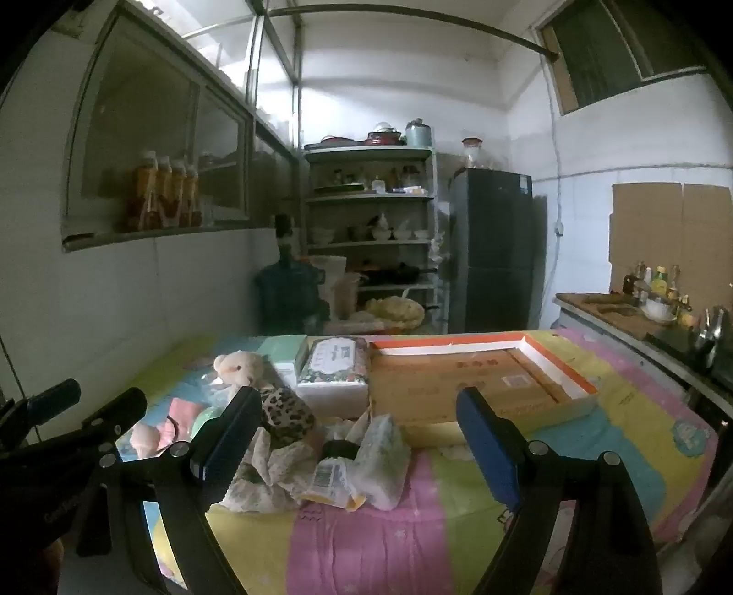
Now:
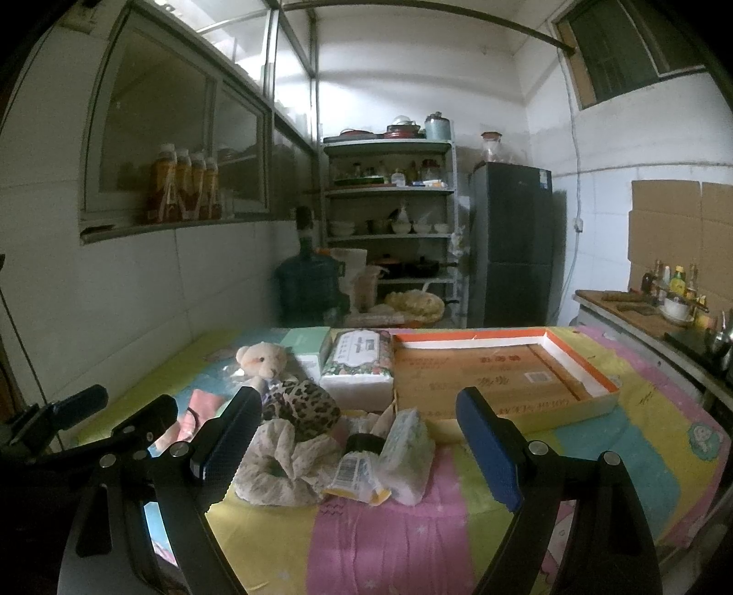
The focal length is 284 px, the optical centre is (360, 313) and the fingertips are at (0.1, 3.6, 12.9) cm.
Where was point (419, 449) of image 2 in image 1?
[393, 454]
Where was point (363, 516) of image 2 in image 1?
[341, 521]
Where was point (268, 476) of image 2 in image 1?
[246, 483]
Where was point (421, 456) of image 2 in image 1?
[396, 461]
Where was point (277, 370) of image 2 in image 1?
[253, 378]
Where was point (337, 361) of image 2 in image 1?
[313, 369]
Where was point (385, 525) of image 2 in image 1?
[363, 530]
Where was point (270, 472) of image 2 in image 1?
[248, 479]
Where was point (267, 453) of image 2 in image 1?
[245, 460]
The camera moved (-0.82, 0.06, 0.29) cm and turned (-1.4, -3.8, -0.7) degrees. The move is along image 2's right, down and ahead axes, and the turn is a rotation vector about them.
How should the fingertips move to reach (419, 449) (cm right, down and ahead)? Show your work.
Match in image 1: (393, 454)
Lens distortion: too large to triangulate
Depth by eye ≈ 21.6 cm
Right of the camera ≈ 4.9 cm
Down from the camera ≈ 11.5 cm
Offset = (right, down, depth) - fingertips = (4.9, 11.5, 21.6) - (0.1, 3.6, 12.9) = (4.8, 7.9, 8.7) cm
Between the fingers? no
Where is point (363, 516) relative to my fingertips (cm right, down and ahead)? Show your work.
Match in image 1: (341, 521)
Lens distortion: too large to triangulate
Depth by eye ≈ 19.0 cm
Right of the camera ≈ 0.3 cm
Down from the camera ≈ 16.8 cm
Offset = (right, down, depth) - fingertips = (0.3, 16.8, 19.0) - (0.1, 3.6, 12.9) = (0.2, 13.2, 6.1) cm
Between the fingers? no
